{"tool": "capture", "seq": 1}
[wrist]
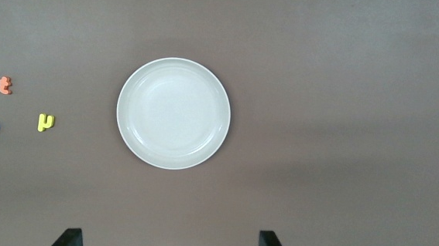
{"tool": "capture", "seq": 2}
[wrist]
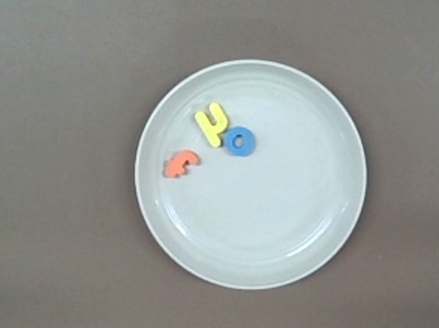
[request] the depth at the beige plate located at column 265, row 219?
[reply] approximately 52.5 centimetres
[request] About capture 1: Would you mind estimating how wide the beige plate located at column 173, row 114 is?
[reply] approximately 20.1 centimetres
